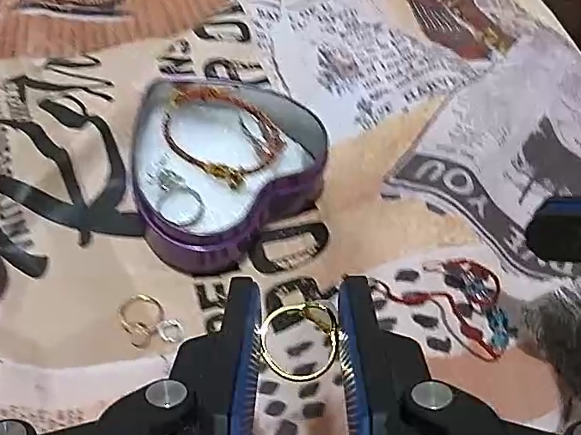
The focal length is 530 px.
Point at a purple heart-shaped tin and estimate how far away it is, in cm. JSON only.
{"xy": [216, 244], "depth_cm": 22.8}
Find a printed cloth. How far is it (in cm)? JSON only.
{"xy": [516, 159], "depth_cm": 28.9}
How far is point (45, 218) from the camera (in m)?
0.243
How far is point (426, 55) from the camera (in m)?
0.350
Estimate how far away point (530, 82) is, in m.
0.364
